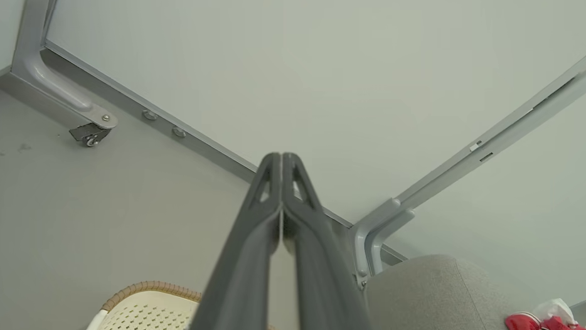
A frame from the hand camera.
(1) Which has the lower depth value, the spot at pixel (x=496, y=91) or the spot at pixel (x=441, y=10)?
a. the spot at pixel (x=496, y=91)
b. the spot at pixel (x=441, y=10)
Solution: b
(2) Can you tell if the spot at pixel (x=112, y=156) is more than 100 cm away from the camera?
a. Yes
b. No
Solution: b
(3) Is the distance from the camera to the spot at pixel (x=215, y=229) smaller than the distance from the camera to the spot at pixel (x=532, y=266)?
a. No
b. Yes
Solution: b
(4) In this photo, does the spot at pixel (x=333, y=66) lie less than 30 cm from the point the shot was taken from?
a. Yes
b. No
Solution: b
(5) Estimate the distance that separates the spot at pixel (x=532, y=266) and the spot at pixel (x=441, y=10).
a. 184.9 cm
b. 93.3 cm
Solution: b
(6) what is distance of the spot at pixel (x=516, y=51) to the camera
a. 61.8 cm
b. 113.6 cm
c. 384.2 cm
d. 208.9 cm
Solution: a
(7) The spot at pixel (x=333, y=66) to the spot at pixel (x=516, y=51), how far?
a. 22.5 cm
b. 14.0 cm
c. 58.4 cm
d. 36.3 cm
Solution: d
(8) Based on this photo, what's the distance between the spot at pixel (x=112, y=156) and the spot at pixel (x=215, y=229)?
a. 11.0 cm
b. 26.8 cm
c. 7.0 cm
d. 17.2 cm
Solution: b
